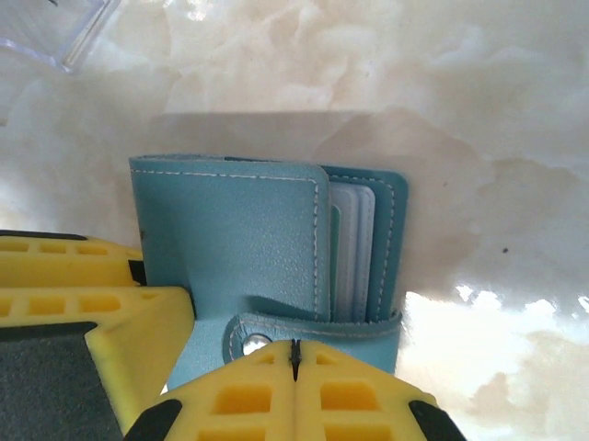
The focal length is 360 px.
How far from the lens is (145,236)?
11.0cm

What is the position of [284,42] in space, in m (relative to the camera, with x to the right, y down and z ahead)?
(-0.003, -0.051, 0.100)

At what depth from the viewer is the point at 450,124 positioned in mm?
92

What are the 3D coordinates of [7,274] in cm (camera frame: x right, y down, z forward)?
(-8.7, 1.5, 10.8)

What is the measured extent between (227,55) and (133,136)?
48mm

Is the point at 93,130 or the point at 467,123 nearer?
the point at 467,123

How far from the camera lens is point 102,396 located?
3.34 inches

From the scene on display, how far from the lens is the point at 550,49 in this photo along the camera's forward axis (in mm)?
80

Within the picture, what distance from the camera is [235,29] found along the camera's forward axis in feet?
0.342

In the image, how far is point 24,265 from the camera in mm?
110

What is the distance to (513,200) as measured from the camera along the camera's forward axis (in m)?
0.092

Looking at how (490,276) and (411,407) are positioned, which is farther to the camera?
(490,276)

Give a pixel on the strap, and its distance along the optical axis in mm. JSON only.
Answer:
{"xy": [317, 333], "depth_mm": 95}

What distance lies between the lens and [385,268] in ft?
0.312

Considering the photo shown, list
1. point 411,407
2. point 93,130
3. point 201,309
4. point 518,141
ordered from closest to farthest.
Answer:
point 411,407 < point 518,141 < point 201,309 < point 93,130

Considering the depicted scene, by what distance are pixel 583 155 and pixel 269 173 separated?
0.074 metres

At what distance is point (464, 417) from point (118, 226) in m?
0.145

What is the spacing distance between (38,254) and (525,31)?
147mm
